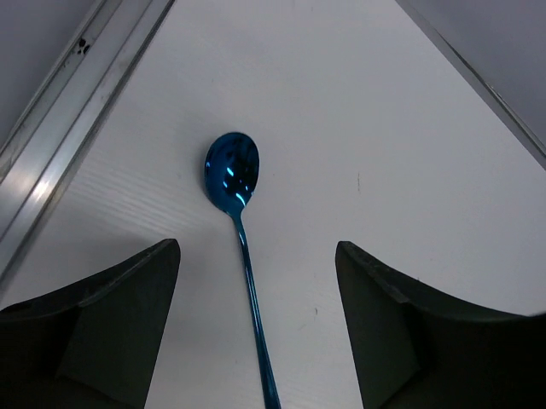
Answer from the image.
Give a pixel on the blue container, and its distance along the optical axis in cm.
I'd need a view that shows the blue container, and this one doesn't.
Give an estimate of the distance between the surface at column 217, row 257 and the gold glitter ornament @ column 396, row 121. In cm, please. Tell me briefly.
I don't see the gold glitter ornament anywhere in the frame.
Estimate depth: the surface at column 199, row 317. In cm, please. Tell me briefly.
It's about 21.8 cm away.
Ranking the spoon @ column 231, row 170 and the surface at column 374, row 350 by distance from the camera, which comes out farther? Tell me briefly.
The spoon @ column 231, row 170 is further.
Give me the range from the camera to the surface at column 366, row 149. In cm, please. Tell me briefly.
Roughly 30.0 cm from the viewpoint.
